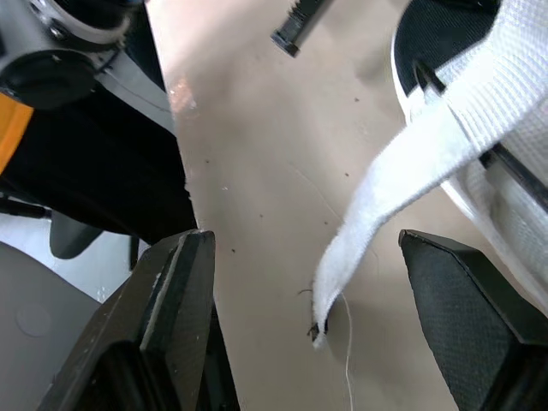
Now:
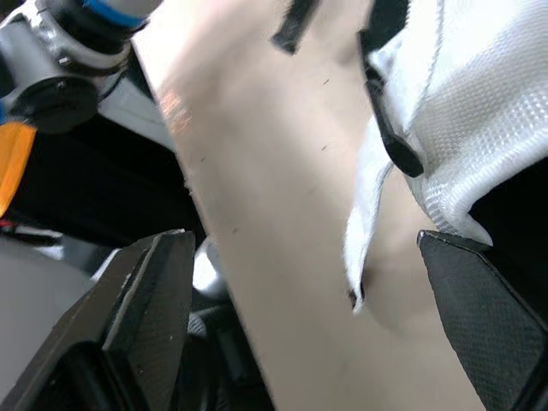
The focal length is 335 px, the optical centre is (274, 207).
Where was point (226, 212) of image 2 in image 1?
[224, 227]
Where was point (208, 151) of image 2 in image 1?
[213, 154]
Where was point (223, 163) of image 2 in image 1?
[228, 171]
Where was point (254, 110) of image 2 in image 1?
[268, 118]
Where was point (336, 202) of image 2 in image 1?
hidden
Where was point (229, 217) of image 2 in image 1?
[227, 232]
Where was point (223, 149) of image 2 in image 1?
[230, 155]
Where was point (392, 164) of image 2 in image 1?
moved
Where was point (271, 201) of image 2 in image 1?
[275, 224]
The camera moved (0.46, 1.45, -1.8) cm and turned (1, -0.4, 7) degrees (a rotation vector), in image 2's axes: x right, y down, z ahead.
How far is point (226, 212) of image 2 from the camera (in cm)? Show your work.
In image 1: (224, 227)
Lens distortion: small
Corrected for the turn = (224, 227) rotated by (-1, 0.4, -7) degrees = (229, 239)
Shift in y = 239 - 212 = 27 px
Pixels from centre = 239 - 207 = 32 px
Depth = (focal length * move down - pixels from centre * move ahead) / shift = (335 * 1.45 - 32 * (-1.8)) / 27 = (485.75 - (-57.6)) / 27 = 543.35 / 27 = 20.1 cm
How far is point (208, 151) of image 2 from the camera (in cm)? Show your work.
In image 1: (213, 154)
Lens distortion: small
Corrected for the turn = (213, 154) rotated by (-1, 0.4, -7) degrees = (210, 168)
Shift in y = 168 - 151 = 17 px
Pixels from centre = 168 - 207 = -39 px
Depth = (focal length * move down - pixels from centre * move ahead) / shift = (335 * 1.45 - (-39) * (-1.8)) / 17 = (485.75 - 70.2) / 17 = 415.55 / 17 = 24.4 cm
